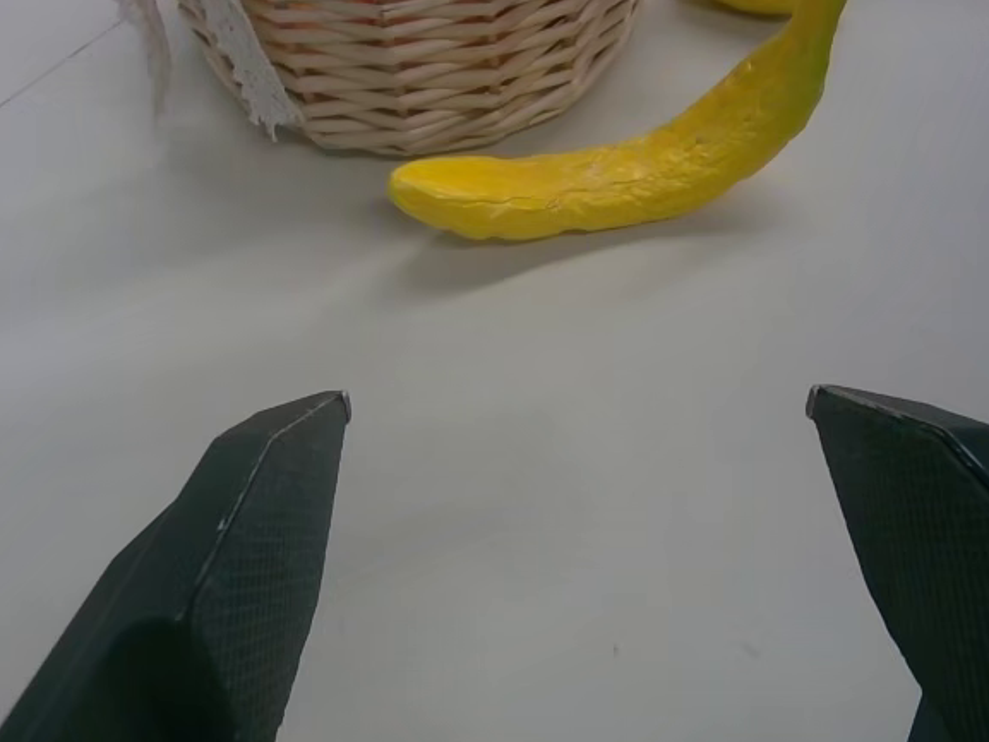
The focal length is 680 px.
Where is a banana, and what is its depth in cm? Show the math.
Position in the image: (643, 163)
Edge pixels: (456, 236), (834, 37)
Size in the image = √((834 - 456)² + (236 - 37)²) = 427 px
True size ≈ 13.2 cm
Distance from the camera = focal length × true size / size in the image = 680 × 13.2 / 427 = 21.0 cm
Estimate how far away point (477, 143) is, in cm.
26.5
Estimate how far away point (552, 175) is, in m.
0.226
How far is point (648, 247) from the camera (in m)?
0.237
